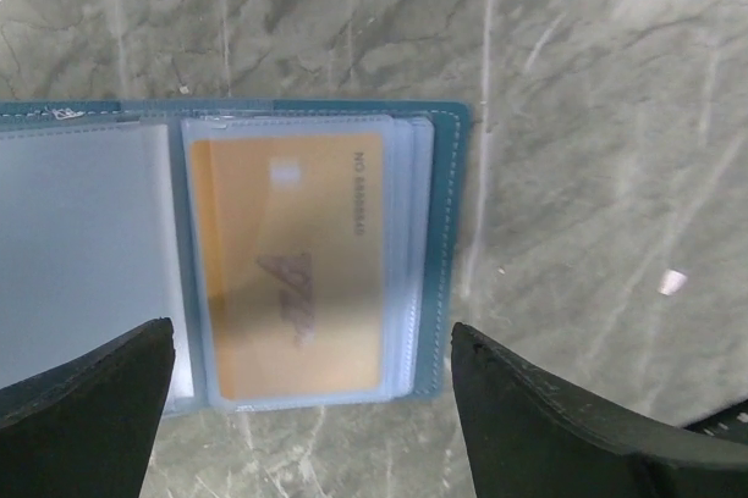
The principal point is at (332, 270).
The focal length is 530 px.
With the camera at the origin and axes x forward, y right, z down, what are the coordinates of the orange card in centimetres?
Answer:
(16.1, -1.0, -0.1)
